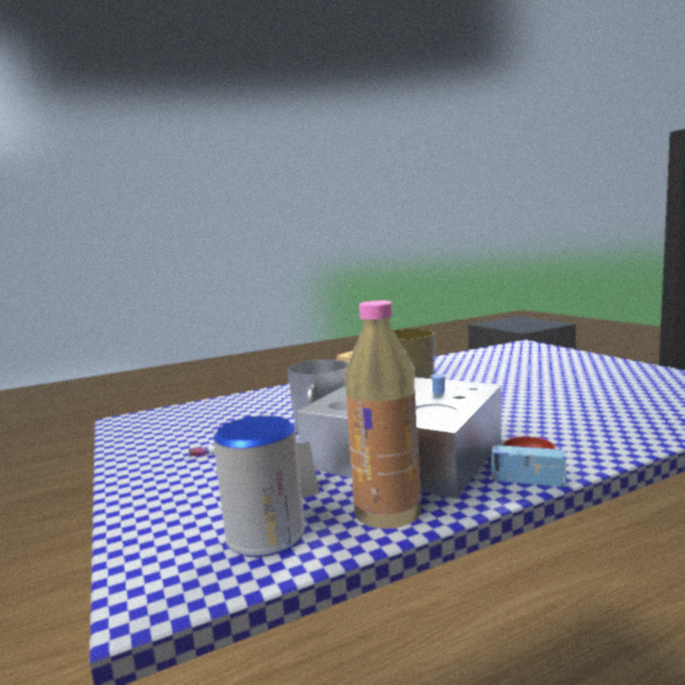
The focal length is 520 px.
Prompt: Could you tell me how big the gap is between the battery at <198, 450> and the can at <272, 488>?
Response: 195 millimetres.

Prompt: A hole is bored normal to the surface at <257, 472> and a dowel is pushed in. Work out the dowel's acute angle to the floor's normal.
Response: 90°.

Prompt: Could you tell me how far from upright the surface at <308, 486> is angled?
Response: 27°.

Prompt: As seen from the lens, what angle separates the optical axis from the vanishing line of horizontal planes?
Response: 11°.

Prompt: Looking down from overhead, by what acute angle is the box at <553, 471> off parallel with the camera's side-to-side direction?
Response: 20°.

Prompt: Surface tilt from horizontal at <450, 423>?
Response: 2°.

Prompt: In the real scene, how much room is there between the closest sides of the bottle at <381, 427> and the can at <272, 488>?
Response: 53 millimetres.

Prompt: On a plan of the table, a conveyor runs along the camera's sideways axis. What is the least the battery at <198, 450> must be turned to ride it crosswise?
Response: 79°.

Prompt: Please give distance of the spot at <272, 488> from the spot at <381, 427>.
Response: 110 millimetres.

